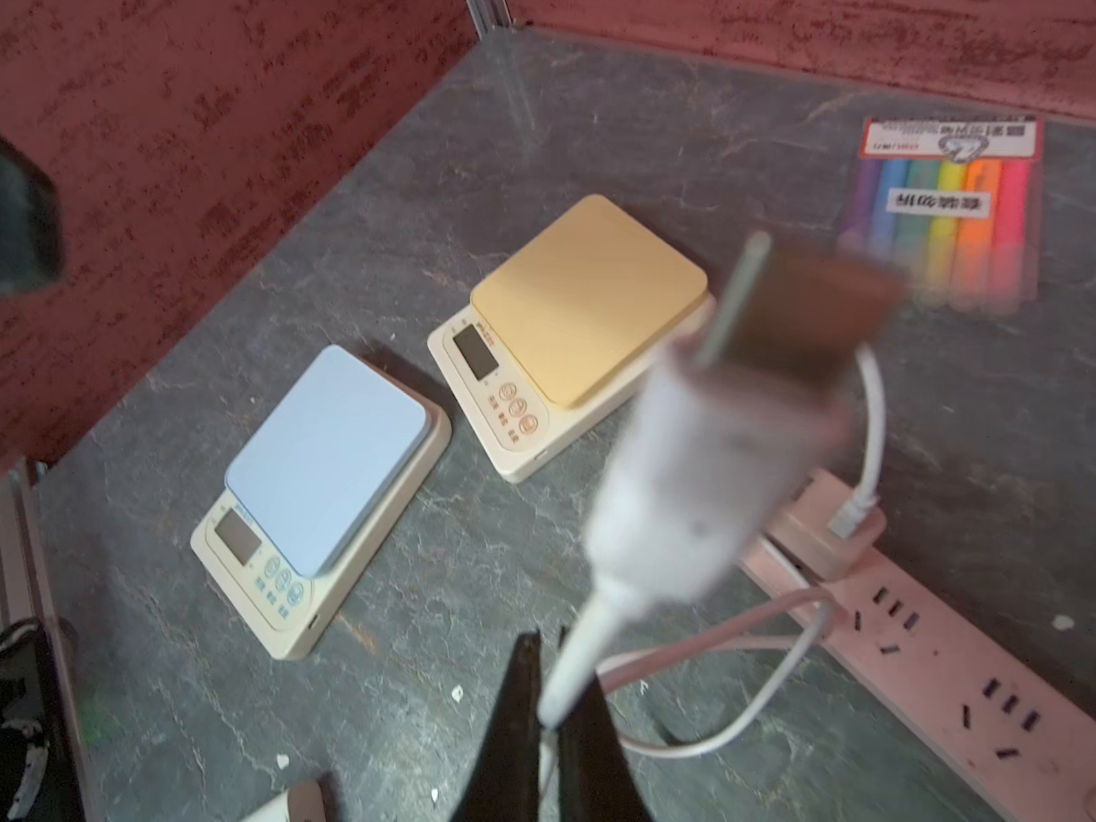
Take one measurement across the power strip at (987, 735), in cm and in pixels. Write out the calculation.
True size ≈ 4.6 cm
Opposite edges: (958, 773), (1036, 675)
Size in pixels = √((1036 − 958)² + (773 − 675)²) = 125 px
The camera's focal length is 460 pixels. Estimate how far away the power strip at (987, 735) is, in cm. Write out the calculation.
Distance from the camera = focal length × true size ÷ size in pixels = 460 × 4.6 ÷ 125 = 16.9 cm
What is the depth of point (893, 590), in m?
0.20
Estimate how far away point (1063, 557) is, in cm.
20.9
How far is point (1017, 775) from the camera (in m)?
0.17
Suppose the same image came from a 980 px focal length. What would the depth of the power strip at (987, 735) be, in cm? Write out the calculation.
Distance from the camera = focal length × true size ÷ size in pixels = 980 × 4.6 ÷ 125 = 36.1 cm
